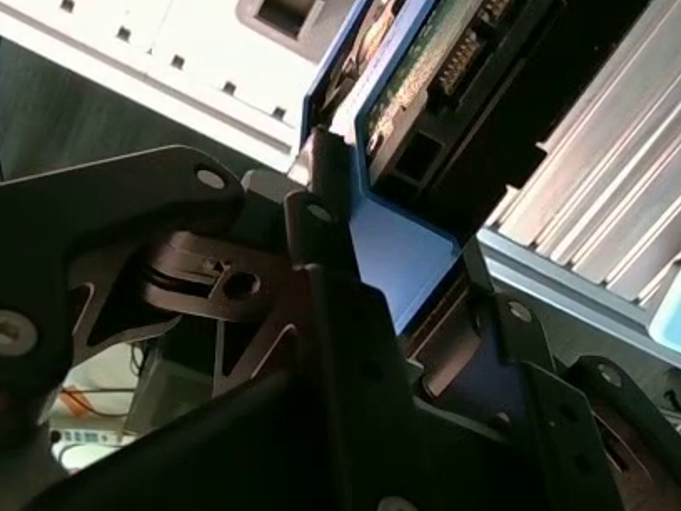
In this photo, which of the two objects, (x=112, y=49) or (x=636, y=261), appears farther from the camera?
(x=636, y=261)

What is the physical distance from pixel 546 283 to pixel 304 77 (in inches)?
10.61

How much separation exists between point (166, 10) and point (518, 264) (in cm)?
33.6

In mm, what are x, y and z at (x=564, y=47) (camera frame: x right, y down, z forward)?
(38, -35, 112)

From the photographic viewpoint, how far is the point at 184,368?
1.15 m

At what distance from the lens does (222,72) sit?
461mm

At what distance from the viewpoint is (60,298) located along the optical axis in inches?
2.99

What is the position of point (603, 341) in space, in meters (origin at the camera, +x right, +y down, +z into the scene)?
(0.648, 0.212, 1.627)

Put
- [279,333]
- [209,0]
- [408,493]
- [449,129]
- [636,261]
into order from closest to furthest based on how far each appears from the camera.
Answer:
1. [408,493]
2. [279,333]
3. [449,129]
4. [209,0]
5. [636,261]

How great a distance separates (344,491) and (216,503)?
13mm

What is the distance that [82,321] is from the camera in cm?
9.2

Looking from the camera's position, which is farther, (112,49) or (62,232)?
(112,49)

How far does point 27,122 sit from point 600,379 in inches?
52.93

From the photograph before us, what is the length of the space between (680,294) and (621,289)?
0.05 m

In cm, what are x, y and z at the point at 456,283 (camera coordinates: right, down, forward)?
(2.4, 0.6, 13.5)

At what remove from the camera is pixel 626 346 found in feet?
5.37

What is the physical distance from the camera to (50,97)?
1.24 metres

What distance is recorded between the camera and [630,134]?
1.636ft

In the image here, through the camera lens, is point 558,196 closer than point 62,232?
No

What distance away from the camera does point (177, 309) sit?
0.348ft

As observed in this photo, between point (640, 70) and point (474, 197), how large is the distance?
413mm

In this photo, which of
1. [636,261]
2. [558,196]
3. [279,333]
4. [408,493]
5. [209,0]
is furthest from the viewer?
[636,261]

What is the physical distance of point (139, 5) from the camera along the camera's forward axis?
435mm
